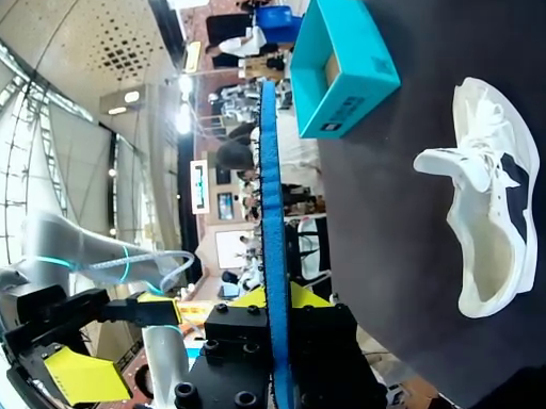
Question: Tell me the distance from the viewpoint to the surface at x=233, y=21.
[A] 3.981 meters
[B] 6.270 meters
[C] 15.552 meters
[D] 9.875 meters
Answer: A

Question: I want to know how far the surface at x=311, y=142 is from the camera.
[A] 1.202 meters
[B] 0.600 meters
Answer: A

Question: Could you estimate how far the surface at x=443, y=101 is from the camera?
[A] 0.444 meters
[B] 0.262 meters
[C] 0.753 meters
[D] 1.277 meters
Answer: B

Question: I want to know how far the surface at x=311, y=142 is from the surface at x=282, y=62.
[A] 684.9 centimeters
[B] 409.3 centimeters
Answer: B

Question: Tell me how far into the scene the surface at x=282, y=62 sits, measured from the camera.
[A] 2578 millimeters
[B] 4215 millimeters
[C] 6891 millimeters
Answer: B

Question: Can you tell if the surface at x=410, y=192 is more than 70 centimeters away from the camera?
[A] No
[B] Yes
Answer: A

